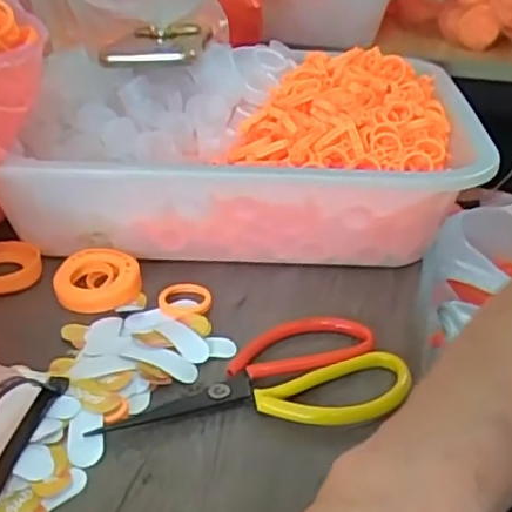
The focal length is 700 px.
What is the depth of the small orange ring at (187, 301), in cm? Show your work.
Edges: (157, 304), (212, 296)
Real size ~ 3.7 cm
Size in pixels = sqrt((212 - 157)**2 + (304 - 296)**2) = 56 px
Distance from the camera = focal length * real size / size in pixels = 700 * 3.7 / 56 = 46.2 cm
